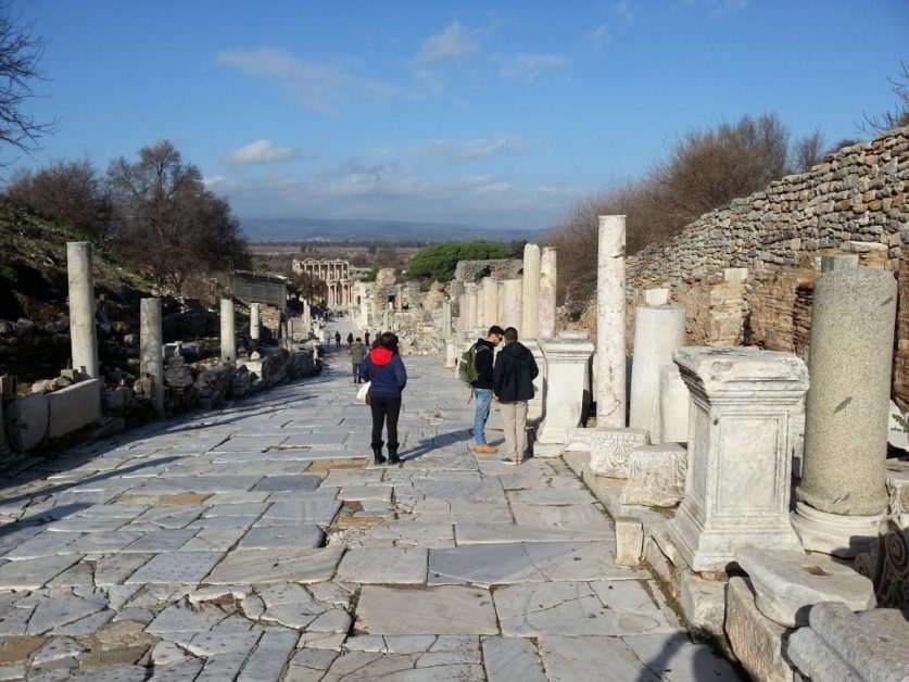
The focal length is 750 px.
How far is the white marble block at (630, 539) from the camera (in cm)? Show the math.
Edge pixels: (629, 517), (629, 566)
Actual size ~ 32.7 cm
Size in the image = 566 - 517 = 49 px
Distance from the camera = focal length * actual size / size in the image = 750 * 32.7 / 49 = 500.5 cm
